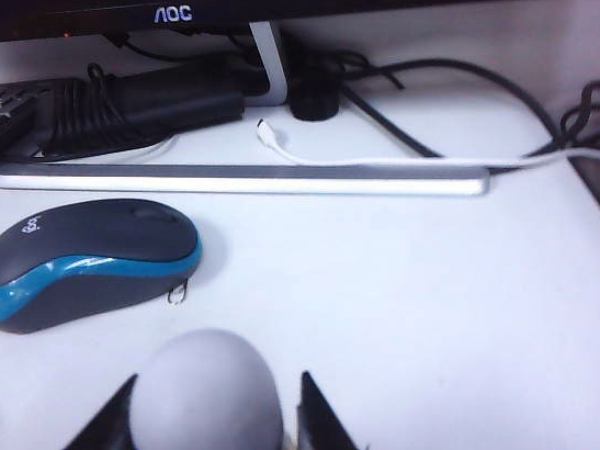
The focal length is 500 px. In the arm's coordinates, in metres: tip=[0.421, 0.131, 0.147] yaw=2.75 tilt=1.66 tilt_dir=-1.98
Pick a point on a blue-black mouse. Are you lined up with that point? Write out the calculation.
Blue-black mouse: at (91, 258)
Where the gripper would land if lowered straight down: below the picture
Gap right in the picture ≈ -0.070 m
Gap up in the picture ≈ 0.097 m
Picture right, in the arm's axes = (cos(yaw), sin(yaw)) = (cos(2.75), sin(2.75)) = (-0.924, 0.382)
Picture up, in the arm's axes = (-sin(yaw), cos(yaw)) = (-0.382, -0.924)
Move = gap right × picture right + gap up × picture up = -0.070 × (-0.924, 0.382) + 0.097 × (-0.382, -0.924) = (0.028, -0.116) m
Target = tip + move = (0.421, 0.131) + (0.028, -0.116) = (0.449, 0.015) m
Distance to move = √(0.028² + (-0.116)²) = 0.119 m
Lined up (within 0.02 m)? 0.119 ≥ 0.02, so no
